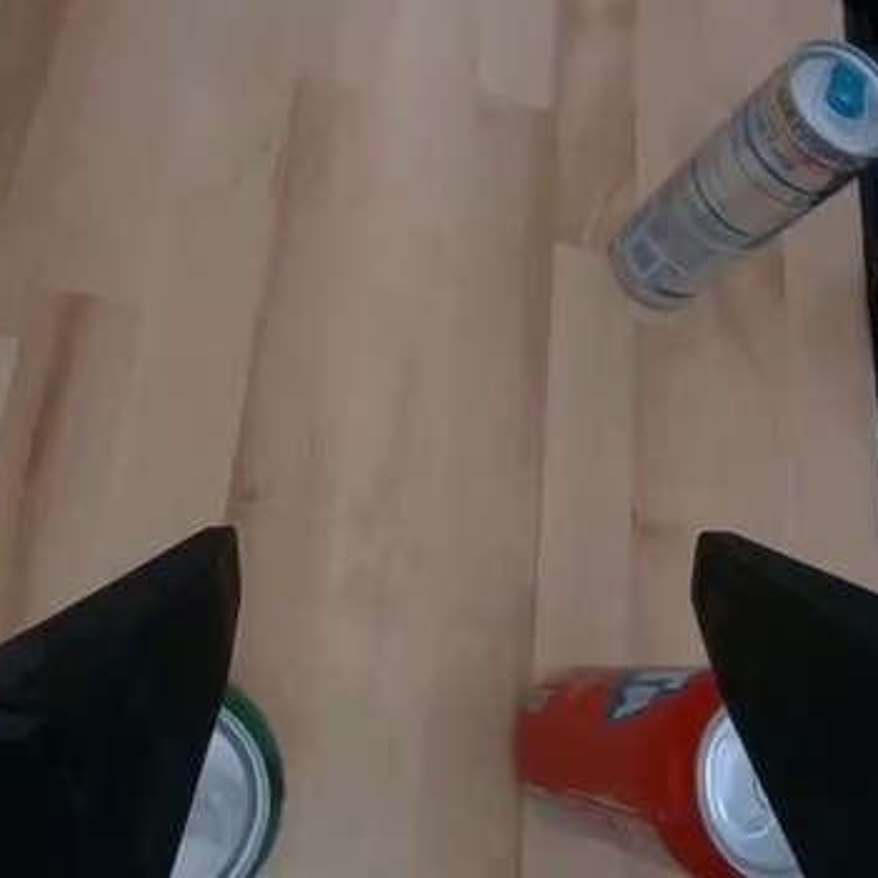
1. In the direction the fingers point, how far is the red can near (x=634, y=756) ahead of the jaws in centimetres?
approx. 10.7 cm
2. Determine how far the end effector tips are from the blue-and-silver can near (x=816, y=123). Report lengths in centimetres.
approx. 26.9 cm
3. In which lateral direction, left or right, does the red can near (x=634, y=756) sit relative to the gripper?
right
4. vertical offset, wrist-cam image, gripper line to the red can near (x=634, y=756)
Report lengths in centimetres.
down by 12.5 cm
